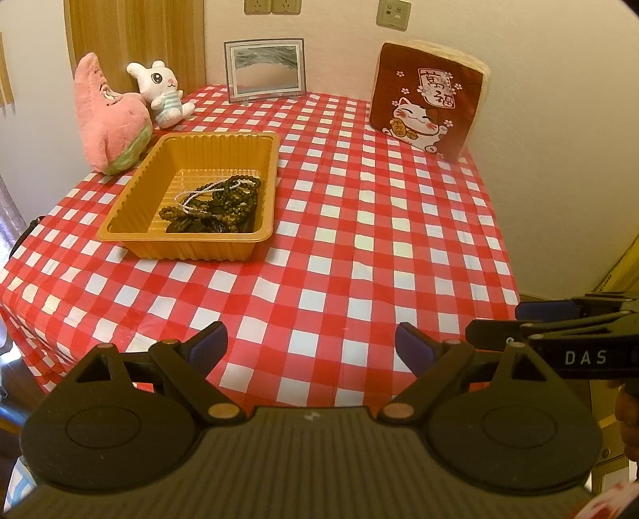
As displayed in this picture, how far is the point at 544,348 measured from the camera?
0.104 meters

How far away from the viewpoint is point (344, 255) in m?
0.381

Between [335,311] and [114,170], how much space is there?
18.55 inches

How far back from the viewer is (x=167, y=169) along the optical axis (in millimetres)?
452

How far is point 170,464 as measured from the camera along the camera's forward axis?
0.040 meters

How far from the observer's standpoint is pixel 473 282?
36.4 cm

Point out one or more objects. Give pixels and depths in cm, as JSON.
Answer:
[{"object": "table", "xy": [359, 239], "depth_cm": 40.5}, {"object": "orange tray", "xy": [132, 192], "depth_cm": 34.8}, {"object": "pink plush", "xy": [108, 119], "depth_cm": 38.7}]

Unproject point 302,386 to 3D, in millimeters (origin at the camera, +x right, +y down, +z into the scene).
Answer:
(-8, 125, 261)

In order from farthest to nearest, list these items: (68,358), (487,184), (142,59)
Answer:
1. (487,184)
2. (142,59)
3. (68,358)

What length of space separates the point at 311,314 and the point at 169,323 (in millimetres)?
156

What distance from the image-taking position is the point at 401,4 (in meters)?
0.553

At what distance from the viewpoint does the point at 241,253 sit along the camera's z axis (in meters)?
0.339

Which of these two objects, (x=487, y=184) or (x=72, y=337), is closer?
(x=72, y=337)

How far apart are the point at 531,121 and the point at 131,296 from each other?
107.4 centimetres

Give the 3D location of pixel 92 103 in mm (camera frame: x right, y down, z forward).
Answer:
(-388, -266, 369)

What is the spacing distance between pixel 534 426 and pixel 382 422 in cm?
3.6

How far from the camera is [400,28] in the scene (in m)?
0.609

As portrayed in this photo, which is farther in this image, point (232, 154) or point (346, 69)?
point (346, 69)
